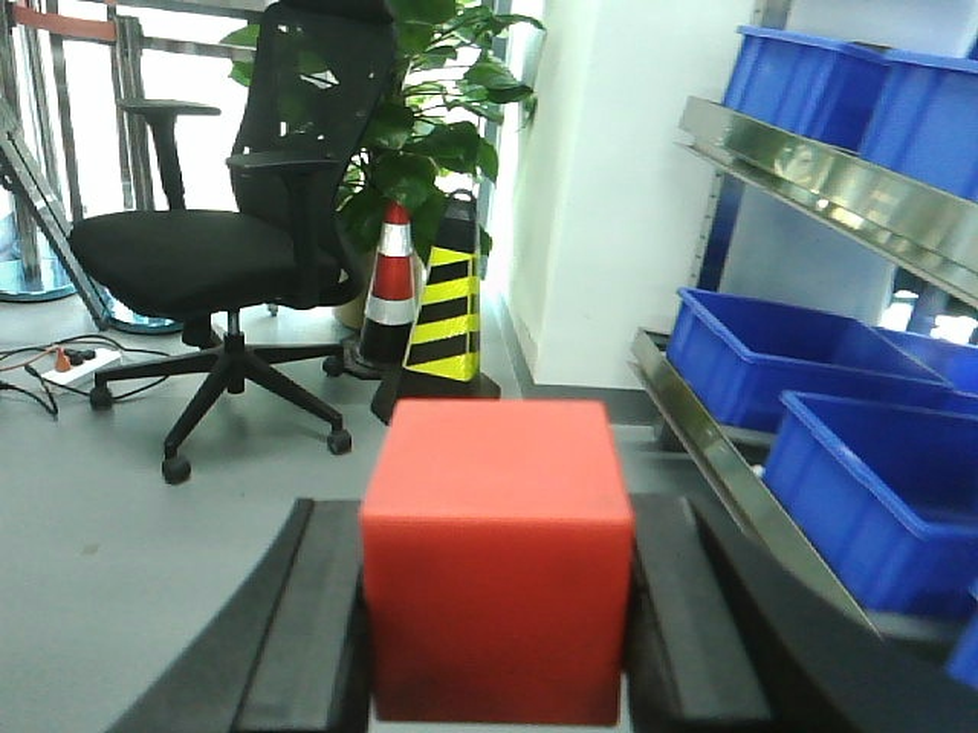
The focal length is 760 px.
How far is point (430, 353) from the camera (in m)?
1.938
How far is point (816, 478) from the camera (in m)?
1.175
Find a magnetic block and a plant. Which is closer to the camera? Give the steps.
Magnetic block: at (497, 523), depth ≈ 8.4 cm
Plant: at (450, 84), depth ≈ 235.7 cm
Depths: 8.4 < 235.7
Closer: magnetic block
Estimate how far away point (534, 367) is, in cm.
201.3
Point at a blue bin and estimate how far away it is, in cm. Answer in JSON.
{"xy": [858, 512], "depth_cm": 108.0}
